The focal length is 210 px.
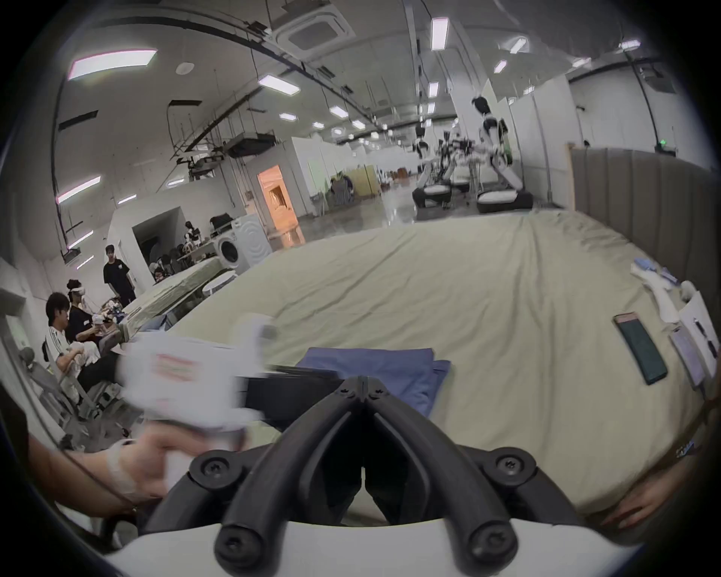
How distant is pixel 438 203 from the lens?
11.659 ft

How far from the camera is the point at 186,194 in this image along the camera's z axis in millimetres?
5158

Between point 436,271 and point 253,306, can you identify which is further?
point 253,306

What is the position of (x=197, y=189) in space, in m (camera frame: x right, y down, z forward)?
(-5.667, -3.463, 5.475)

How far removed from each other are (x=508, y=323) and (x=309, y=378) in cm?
34.6

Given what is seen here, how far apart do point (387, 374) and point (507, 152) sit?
2848 mm

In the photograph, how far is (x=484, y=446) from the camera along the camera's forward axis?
17.3 centimetres

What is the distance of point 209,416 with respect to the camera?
0.347 feet

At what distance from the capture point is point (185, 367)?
11.5cm

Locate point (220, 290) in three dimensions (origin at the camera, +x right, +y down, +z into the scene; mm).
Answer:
(-798, 12, 1058)

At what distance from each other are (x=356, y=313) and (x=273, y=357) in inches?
8.34

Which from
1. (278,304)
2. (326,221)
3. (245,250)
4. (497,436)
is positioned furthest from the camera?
(326,221)

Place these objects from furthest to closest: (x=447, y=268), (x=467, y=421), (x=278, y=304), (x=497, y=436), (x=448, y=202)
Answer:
(x=448, y=202)
(x=278, y=304)
(x=447, y=268)
(x=467, y=421)
(x=497, y=436)

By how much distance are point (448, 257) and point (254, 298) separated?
0.70 m

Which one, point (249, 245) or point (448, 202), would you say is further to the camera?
point (448, 202)

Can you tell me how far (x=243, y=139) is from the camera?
486.0 centimetres

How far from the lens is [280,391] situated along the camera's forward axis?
0.460 ft

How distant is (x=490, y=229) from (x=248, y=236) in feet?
9.59

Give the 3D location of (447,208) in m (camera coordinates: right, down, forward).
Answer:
(1.497, -1.387, 3.327)

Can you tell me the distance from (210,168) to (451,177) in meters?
7.97

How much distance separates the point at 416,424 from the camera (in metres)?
0.07

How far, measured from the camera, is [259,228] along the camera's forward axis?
2917 mm
